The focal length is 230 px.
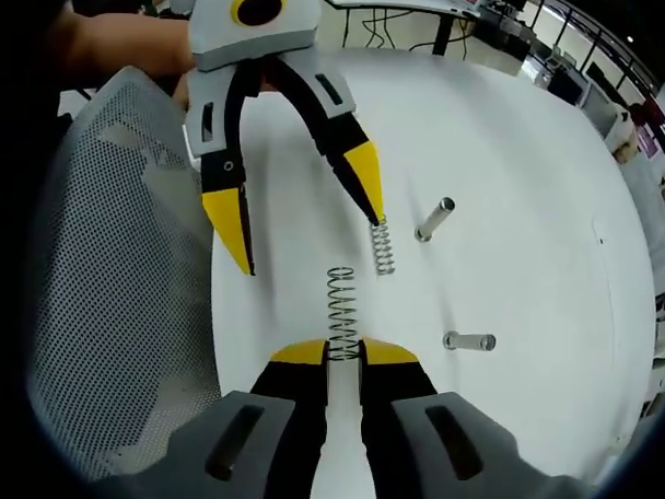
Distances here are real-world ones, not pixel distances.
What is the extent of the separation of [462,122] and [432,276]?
24.1 centimetres

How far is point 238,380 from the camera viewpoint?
0.529 ft

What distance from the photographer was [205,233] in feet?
0.76

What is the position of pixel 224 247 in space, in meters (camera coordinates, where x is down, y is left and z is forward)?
(-0.001, 0.101, 0.202)

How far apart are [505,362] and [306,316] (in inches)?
7.71

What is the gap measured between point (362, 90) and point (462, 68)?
0.30 meters

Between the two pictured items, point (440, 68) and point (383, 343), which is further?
point (440, 68)

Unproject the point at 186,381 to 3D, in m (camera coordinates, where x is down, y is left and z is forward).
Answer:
(0.124, 0.136, 0.159)

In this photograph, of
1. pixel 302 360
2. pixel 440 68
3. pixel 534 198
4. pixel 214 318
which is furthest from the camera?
pixel 440 68

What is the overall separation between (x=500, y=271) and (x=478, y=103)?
30.4cm

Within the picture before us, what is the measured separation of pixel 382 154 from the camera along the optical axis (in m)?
0.23

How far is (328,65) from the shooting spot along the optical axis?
4.47 inches

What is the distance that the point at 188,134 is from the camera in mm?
98

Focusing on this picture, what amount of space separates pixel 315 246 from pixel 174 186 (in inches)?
6.33

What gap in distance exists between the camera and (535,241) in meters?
0.20

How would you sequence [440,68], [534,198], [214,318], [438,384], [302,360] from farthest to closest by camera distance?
[440,68] → [534,198] → [214,318] → [438,384] → [302,360]

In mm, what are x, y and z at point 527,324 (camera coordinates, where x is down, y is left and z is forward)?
(81, -201, 167)

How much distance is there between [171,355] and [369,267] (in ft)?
0.65

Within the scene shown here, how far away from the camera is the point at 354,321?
17.6 cm

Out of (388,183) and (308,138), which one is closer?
(388,183)

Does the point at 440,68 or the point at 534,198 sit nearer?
the point at 534,198

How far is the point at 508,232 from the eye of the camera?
0.20 meters

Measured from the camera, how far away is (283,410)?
5.1cm
